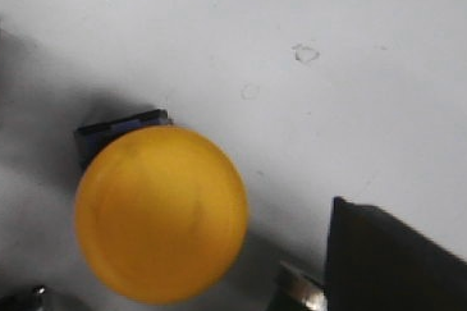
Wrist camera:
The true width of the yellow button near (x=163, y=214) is 4 centimetres.
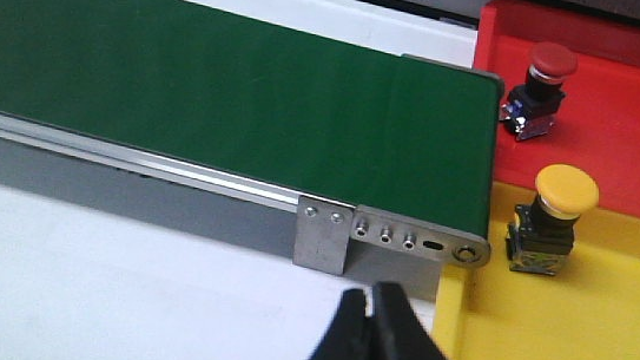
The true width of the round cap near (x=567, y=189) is 4 centimetres.
